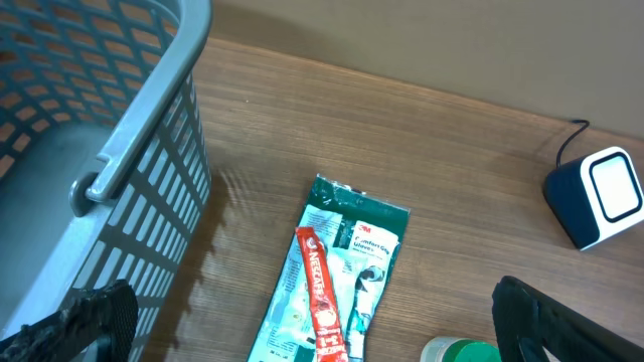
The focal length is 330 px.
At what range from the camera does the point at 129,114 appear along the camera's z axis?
0.564ft

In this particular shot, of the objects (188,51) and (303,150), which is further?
(303,150)

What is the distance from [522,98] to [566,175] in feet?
0.51

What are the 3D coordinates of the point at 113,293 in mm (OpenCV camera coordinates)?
(-49, 26, 76)

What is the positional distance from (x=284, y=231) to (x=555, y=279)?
0.38m

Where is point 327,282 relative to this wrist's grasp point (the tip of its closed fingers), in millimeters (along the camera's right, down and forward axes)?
(6, 79, 271)

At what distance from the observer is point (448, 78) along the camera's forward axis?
53.0 centimetres

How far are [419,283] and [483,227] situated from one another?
130 mm

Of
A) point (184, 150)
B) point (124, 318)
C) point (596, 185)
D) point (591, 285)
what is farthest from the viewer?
point (591, 285)

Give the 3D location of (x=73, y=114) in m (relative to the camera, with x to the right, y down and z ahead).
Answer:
(-0.337, -0.091, 0.437)

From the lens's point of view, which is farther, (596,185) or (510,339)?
(596,185)

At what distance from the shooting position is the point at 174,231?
0.31 metres

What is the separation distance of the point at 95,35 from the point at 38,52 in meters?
0.08

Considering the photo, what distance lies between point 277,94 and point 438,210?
0.30m

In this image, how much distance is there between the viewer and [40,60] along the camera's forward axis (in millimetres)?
356

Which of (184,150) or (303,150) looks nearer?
(184,150)

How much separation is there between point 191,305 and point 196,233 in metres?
0.09

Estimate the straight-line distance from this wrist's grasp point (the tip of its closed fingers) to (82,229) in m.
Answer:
0.14

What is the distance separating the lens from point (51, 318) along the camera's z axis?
6.4cm

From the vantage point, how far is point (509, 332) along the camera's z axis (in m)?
0.09

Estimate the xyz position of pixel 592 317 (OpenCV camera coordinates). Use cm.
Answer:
(36.1, 18.2, 43.3)

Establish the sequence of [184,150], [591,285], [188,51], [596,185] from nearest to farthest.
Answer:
1. [188,51]
2. [184,150]
3. [596,185]
4. [591,285]

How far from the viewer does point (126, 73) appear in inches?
13.85

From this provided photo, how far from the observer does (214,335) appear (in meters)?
0.38

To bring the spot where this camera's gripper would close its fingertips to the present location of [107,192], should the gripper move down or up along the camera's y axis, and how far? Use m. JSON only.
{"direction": "up", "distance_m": 0.028}

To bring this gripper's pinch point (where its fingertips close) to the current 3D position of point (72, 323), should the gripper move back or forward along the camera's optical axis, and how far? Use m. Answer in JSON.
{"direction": "back", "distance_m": 0.033}

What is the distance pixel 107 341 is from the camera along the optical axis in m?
0.07
